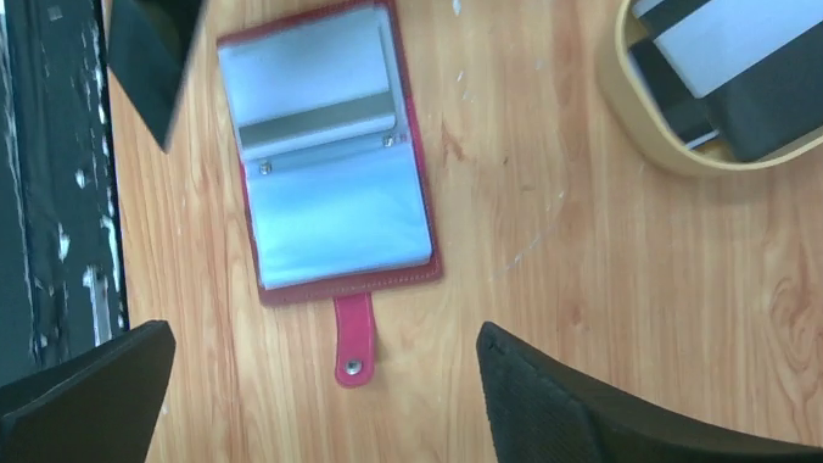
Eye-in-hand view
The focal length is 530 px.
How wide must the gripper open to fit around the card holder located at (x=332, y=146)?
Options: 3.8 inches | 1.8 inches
3.8 inches
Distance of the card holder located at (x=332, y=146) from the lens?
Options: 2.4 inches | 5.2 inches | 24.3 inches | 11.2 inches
11.2 inches
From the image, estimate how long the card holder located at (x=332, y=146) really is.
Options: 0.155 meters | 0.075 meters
0.155 meters
